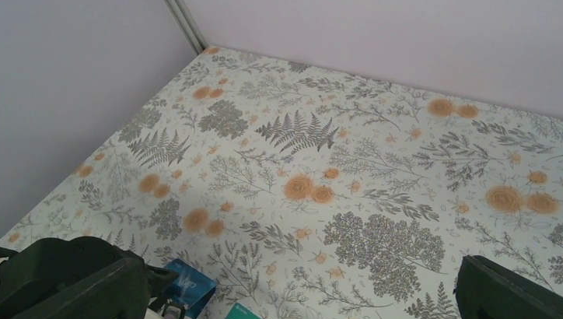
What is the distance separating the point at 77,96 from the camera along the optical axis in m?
0.71

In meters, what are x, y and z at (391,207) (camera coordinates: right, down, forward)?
(0.151, 0.066, 0.450)

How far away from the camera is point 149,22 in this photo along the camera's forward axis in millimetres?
776

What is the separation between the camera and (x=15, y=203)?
0.69m

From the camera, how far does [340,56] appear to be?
62.8 cm

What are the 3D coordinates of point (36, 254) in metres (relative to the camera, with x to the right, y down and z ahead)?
(-0.177, 0.068, 0.249)

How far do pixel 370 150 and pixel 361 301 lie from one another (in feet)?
0.74

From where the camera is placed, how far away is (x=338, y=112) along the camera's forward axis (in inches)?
23.23

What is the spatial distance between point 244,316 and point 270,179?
207 millimetres

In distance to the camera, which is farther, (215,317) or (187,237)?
(187,237)

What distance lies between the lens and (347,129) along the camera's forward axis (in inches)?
22.07

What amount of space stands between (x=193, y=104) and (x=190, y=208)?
0.27 m

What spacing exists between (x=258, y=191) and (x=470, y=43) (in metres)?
0.38

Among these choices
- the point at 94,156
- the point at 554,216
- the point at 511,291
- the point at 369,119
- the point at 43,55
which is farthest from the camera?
the point at 94,156

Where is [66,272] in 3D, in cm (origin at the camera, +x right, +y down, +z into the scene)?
(-15.9, 8.4, 25.4)

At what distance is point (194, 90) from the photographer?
2.511 feet

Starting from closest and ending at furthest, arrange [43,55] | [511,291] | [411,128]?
[511,291] < [411,128] < [43,55]

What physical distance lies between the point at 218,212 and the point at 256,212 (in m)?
0.07

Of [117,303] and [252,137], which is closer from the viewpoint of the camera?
[117,303]

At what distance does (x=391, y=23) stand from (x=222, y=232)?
16.24 inches

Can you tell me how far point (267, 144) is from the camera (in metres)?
0.59

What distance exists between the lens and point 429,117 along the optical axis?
1.709ft

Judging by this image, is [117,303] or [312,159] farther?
[312,159]
